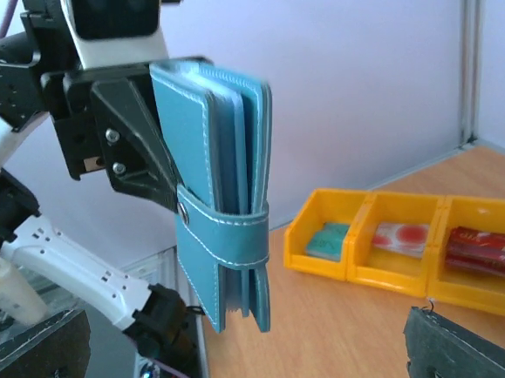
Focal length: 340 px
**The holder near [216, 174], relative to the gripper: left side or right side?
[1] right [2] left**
[2]

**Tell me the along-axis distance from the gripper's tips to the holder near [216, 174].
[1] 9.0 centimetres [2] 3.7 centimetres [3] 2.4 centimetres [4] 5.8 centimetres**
[2]

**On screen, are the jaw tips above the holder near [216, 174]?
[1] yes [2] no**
[2]

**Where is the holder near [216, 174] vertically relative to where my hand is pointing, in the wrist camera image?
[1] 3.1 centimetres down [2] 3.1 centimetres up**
[2]

